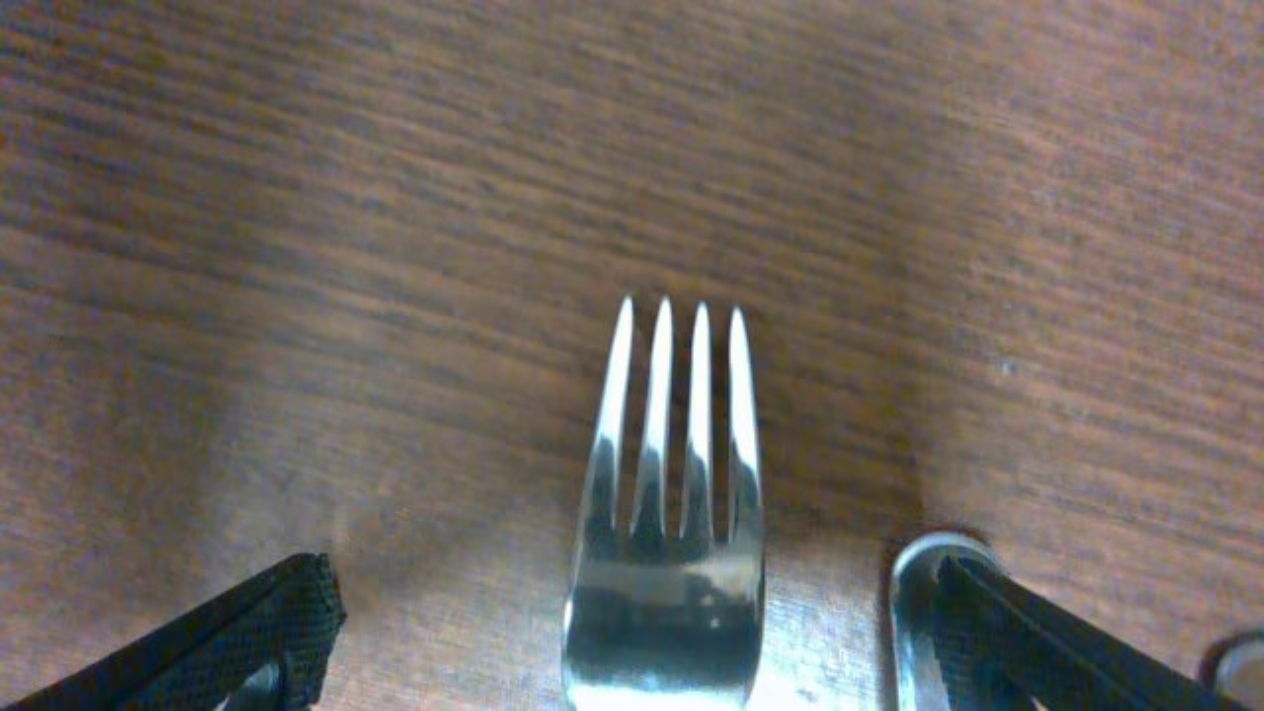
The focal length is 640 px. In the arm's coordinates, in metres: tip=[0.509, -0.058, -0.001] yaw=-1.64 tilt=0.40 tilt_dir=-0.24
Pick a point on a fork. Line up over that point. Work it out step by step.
Fork: at (664, 601)
Spot straight below the gripper: (624, 588)
Error right in the picture: about 0.006 m
Error up in the picture: about -0.002 m
Picture right, in the arm's axes = (cos(yaw), sin(yaw)) = (cos(-1.64), sin(-1.64)) = (-0.069, -0.998)
Picture up, in the arm's axes = (-sin(yaw), cos(yaw)) = (0.998, -0.069)
Move = error right * picture right + error up * picture up = 0.006 * (-0.069, -0.998) + (-0.002) * (0.998, -0.069) = (-0.002, -0.006) m
Goal = tip + move = (0.509, -0.058) + (-0.002, -0.006) = (0.507, -0.064) m
Length of the move = sqrt((-0.002)^2 + (-0.006)^2) = 0.006 m
Already lined up (within 0.02 m)? 0.006 < 0.02, so yes
